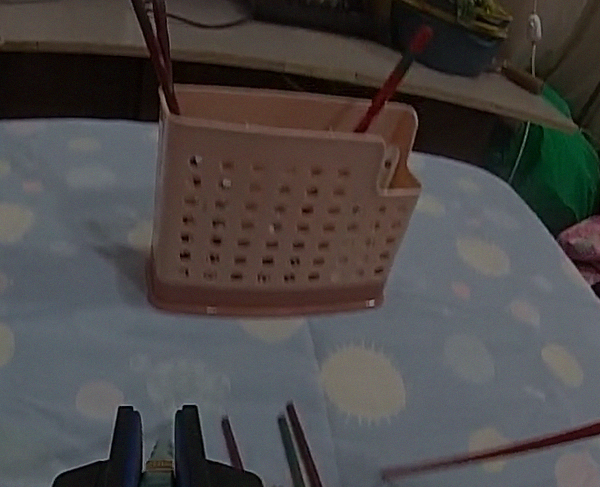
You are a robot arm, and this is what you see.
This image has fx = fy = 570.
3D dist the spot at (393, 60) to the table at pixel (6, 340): 86.0 centimeters
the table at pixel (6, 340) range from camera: 33.5 centimeters
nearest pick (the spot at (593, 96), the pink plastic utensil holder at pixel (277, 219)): the pink plastic utensil holder at pixel (277, 219)
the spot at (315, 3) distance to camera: 101.6 centimeters
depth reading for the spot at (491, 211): 65.6 centimeters
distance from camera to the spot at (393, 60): 100.4 centimeters
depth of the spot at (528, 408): 40.3 centimeters
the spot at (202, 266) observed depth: 38.4 centimeters
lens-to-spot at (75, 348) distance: 34.7 centimeters
